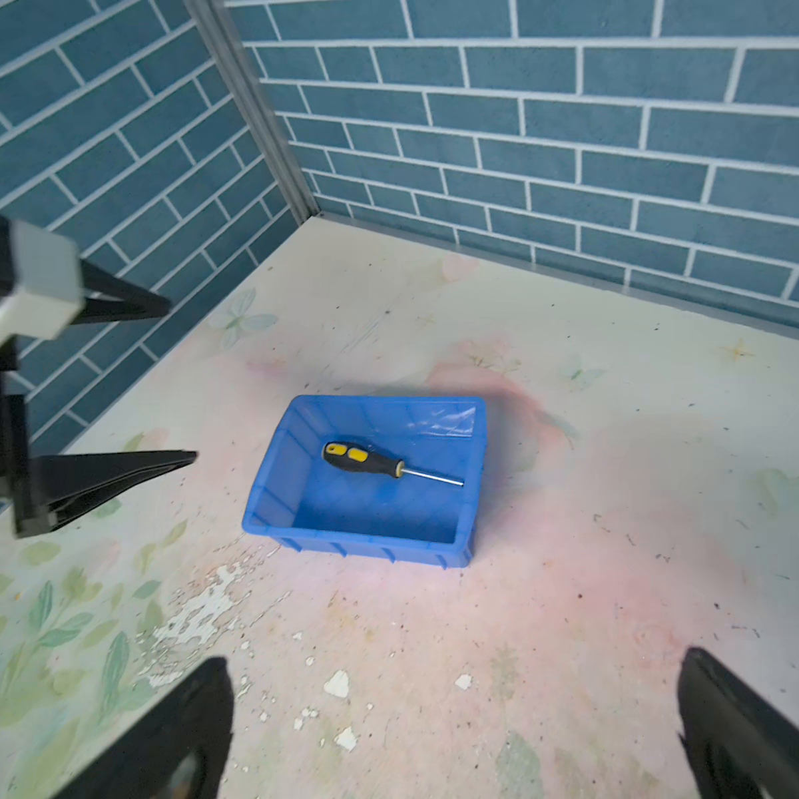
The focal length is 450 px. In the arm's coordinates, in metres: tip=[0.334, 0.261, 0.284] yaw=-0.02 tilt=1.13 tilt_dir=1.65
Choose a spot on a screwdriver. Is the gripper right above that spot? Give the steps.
Screwdriver: at (345, 456)
Where the gripper would land: (527, 748)
Offset right in the image ≈ -0.148 m
Offset up in the image ≈ 0.221 m
Image right, in the arm's axes = (cos(yaw), sin(yaw)) = (cos(-0.02), sin(-0.02)) = (1.000, -0.020)
Image up, in the arm's axes = (-sin(yaw), cos(yaw)) = (0.020, 1.000)
Move = offset right · image right + offset up · image up = -0.148 · (1.000, -0.020) + 0.221 · (0.020, 1.000) = (-0.144, 0.224) m
New position = tip + move = (0.334, 0.261) + (-0.144, 0.224) = (0.190, 0.485) m
Length of the move = √((-0.144)² + 0.224²) = 0.266 m
Lined up (within 0.02 m)? 0.266 ≥ 0.02, so no
